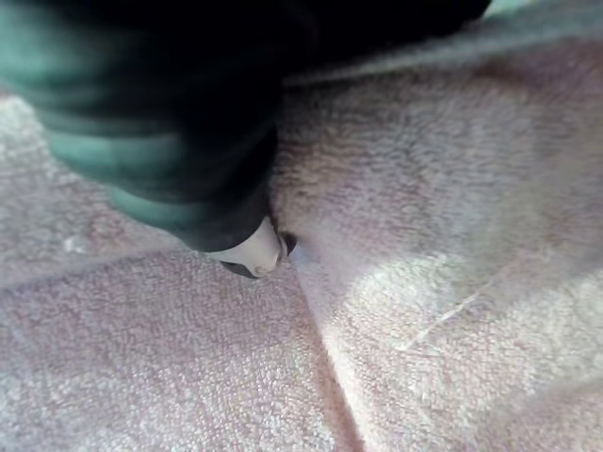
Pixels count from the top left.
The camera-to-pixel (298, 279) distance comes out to 10.7 centimeters.
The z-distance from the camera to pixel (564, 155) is 9.4 centimeters.
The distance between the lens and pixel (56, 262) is 9.5 centimeters.
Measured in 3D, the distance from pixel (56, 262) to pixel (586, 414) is 20.5 centimeters.
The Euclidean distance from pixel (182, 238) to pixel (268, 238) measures 3.1 centimeters.
